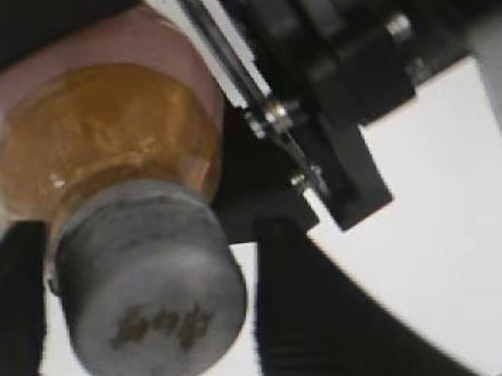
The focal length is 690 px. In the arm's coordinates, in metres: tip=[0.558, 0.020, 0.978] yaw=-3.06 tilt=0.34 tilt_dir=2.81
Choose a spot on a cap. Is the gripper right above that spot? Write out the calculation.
Cap: pixel (147, 291)
Going straight down, the gripper lands at: (154, 276)
Offset right in the picture ~ -0.006 m
Offset up in the picture ~ 0.010 m (measured parallel to the ground, though from here the point appears below the landing spot)
Picture right, in the arm's axes = (cos(yaw), sin(yaw)) = (cos(-3.06), sin(-3.06)) = (-0.997, -0.082)
Picture up, in the arm's axes = (-sin(yaw), cos(yaw)) = (0.082, -0.997)
Move = offset right * picture right + offset up * picture up = -0.006 * (-0.997, -0.082) + 0.010 * (0.082, -0.997) = (0.007, -0.009) m
New position = tip + move = (0.558, 0.020) + (0.007, -0.009) = (0.565, 0.011) m
Distance to move = sqrt(0.007**2 + (-0.009)**2) = 0.011 m
Lined up (within 0.02 m)? 0.011 < 0.02, so yes
